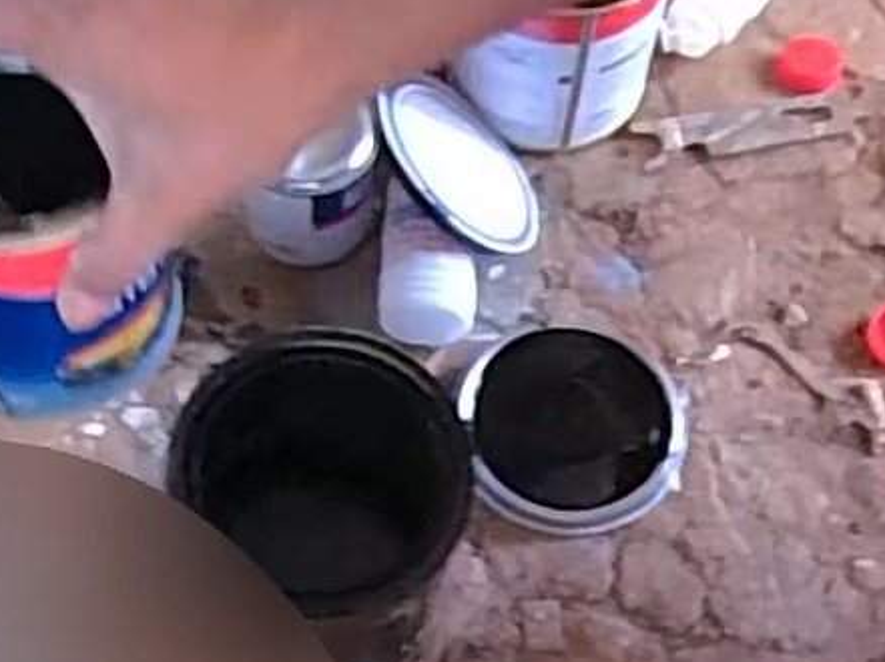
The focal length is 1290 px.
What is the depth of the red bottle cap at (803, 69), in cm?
67.7
